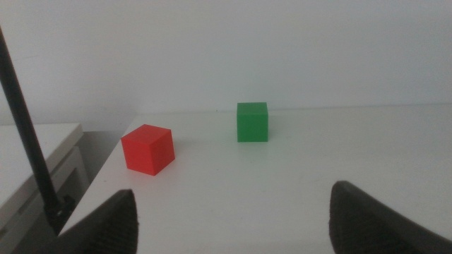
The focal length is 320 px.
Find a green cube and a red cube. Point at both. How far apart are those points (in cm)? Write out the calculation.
Green cube: at (251, 111), depth ≈ 52.0 cm
Red cube: at (148, 148), depth ≈ 44.4 cm
Difference across the image ≈ 15.8 cm
Depth difference = 52.0 - 44.4 = 7.6 cm
Distance = √(difference across the image² + depth difference²) = √(15.8² + 7.6²) = 17.5 cm
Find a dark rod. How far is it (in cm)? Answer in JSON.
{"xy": [8, 78], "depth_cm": 40.4}
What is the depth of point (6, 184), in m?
0.451
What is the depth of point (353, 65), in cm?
59.9
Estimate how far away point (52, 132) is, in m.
0.608
